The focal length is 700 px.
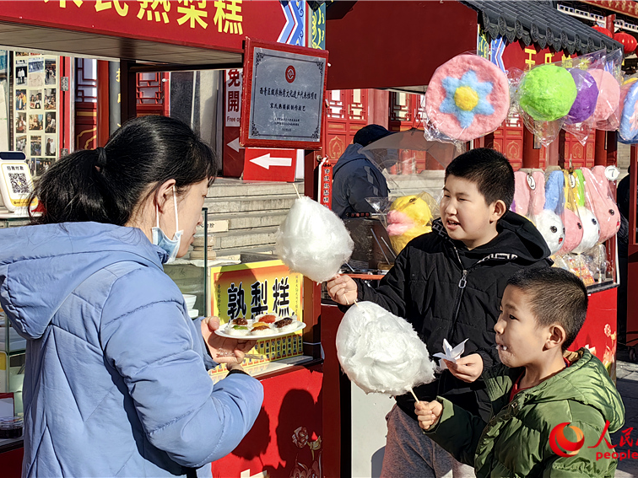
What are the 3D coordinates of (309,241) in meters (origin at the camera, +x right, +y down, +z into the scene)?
(-0.04, 0.01, 2.60)

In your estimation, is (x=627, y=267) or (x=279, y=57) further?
(x=627, y=267)

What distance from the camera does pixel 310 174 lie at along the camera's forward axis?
3.56 metres

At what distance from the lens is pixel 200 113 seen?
1146 cm

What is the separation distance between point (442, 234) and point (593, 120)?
2561mm

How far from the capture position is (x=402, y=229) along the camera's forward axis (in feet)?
13.7

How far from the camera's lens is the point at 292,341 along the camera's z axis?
363cm

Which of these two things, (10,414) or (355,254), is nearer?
(10,414)

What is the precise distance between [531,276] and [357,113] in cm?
1055

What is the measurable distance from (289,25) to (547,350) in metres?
2.07

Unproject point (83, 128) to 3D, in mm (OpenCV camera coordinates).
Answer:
(-3541, -1660, 10465)

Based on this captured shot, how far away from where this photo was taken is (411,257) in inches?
107

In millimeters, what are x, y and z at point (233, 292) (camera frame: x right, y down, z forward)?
(-416, 258, 3388)

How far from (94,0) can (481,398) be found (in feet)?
6.44

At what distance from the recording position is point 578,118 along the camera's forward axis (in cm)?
449

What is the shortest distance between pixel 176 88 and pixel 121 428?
10701mm

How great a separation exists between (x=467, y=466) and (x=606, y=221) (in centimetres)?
326

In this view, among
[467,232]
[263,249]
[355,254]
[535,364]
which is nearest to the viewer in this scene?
[535,364]

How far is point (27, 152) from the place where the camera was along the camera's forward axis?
400 inches

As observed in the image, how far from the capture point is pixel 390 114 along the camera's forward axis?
43.5 ft

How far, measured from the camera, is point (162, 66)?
3685 mm

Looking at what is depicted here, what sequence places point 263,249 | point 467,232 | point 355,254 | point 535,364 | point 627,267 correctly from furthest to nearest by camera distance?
1. point 263,249
2. point 627,267
3. point 355,254
4. point 467,232
5. point 535,364

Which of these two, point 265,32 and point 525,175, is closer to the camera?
point 265,32
